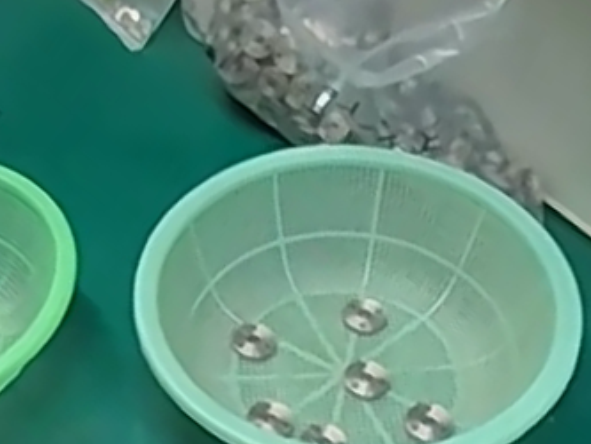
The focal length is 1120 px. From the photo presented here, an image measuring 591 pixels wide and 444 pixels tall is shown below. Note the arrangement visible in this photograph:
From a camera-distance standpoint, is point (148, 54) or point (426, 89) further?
point (148, 54)

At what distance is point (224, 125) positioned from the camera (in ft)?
2.274

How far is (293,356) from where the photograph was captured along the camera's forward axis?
54.7cm

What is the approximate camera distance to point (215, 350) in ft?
1.769

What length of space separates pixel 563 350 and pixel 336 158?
0.155 metres

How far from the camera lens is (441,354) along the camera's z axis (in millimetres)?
550

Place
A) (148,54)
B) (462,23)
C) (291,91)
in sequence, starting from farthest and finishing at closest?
1. (148,54)
2. (291,91)
3. (462,23)

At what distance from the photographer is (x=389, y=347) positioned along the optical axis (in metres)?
0.552

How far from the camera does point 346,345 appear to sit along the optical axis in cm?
55.1

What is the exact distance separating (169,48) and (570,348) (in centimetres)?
37.1

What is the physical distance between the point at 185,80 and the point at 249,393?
0.259 meters

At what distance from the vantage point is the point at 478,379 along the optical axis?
0.537 metres

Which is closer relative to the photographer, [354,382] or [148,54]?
[354,382]

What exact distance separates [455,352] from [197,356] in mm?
125

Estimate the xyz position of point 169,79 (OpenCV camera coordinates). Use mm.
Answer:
(-82, -93, 726)

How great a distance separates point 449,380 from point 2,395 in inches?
8.33

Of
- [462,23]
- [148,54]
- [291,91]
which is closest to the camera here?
[462,23]

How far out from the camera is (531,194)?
61.8 cm

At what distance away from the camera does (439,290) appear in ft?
1.872

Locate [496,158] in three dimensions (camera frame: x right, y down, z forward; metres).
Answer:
(0.111, -0.035, 0.632)

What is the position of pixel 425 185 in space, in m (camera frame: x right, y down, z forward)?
(0.065, -0.018, 0.569)

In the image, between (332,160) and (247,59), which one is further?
(247,59)

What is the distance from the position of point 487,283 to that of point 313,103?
15.6 centimetres
